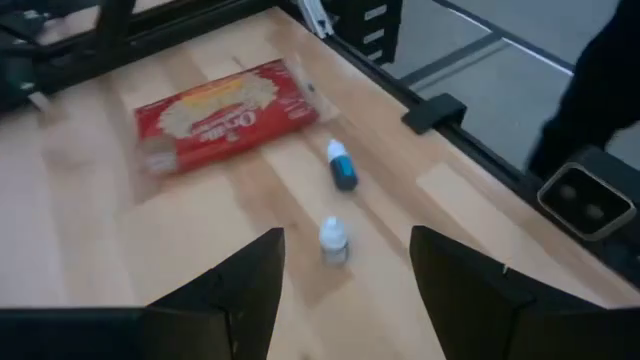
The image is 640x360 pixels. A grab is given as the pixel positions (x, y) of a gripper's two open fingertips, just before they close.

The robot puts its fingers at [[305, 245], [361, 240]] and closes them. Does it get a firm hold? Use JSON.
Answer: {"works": true}

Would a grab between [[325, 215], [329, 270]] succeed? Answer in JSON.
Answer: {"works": true}

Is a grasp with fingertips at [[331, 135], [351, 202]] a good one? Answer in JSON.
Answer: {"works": true}

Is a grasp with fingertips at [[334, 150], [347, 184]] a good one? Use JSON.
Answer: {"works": false, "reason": "too_narrow"}

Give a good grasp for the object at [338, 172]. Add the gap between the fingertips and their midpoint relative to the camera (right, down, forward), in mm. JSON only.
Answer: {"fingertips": [[317, 172], [362, 161]], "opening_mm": 40, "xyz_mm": [15, -14, 275]}

